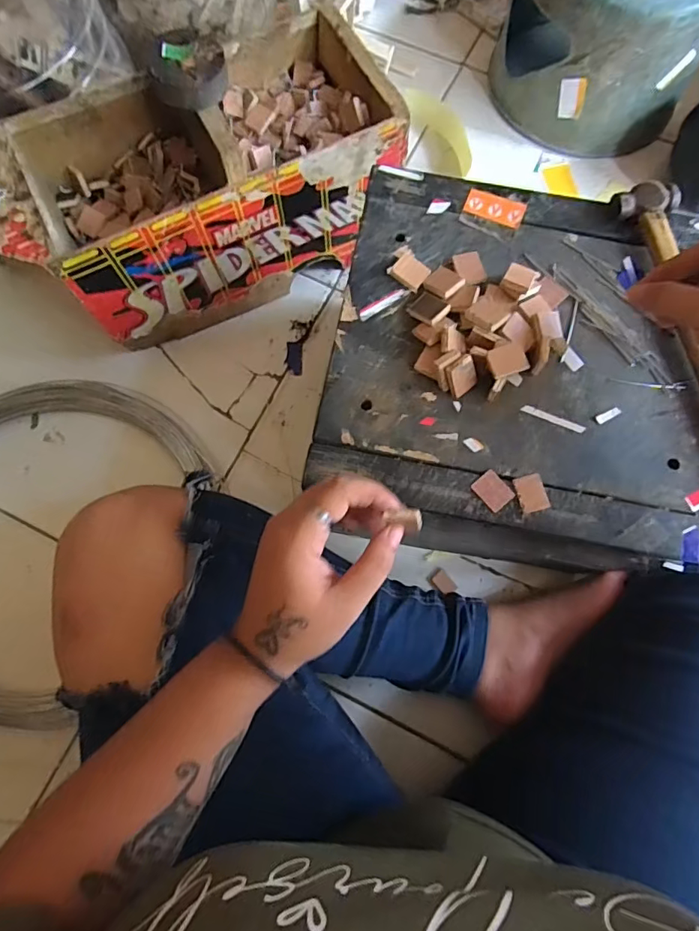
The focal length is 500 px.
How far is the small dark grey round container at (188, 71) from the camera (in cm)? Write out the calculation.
Edges: (188, 31), (188, 111)
Physical size ≈ 6.5 cm
Apparent size = 111 - 31 = 80 px
Depth = focal length * physical size / apparent size = 500 * 6.5 / 80 = 40.6 cm
